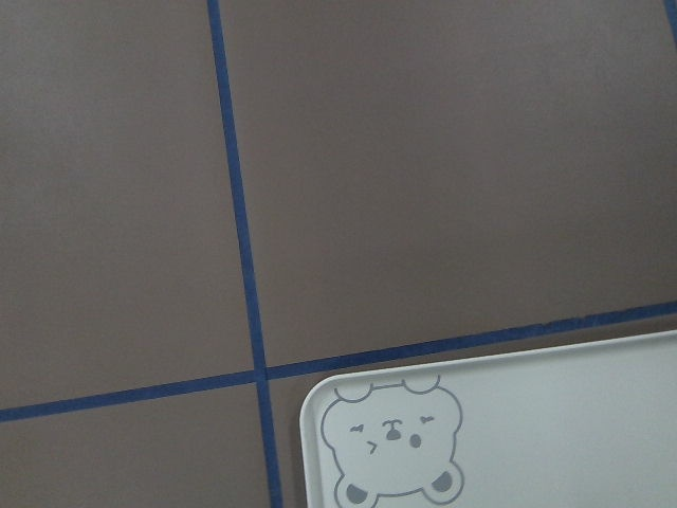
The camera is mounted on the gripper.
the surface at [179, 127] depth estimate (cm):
42.7
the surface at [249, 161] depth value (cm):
42.3
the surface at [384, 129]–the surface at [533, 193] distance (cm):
13.8
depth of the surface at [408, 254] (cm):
41.3
